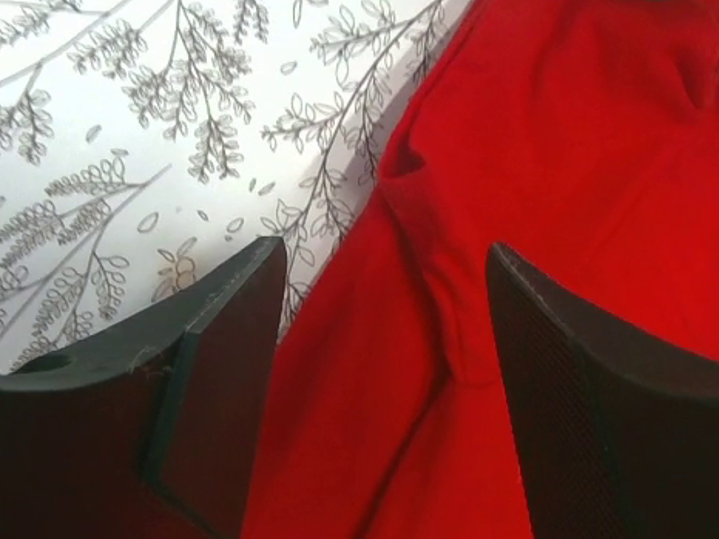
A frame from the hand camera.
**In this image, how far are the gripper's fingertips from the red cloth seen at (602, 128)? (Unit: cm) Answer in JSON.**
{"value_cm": 12.5}

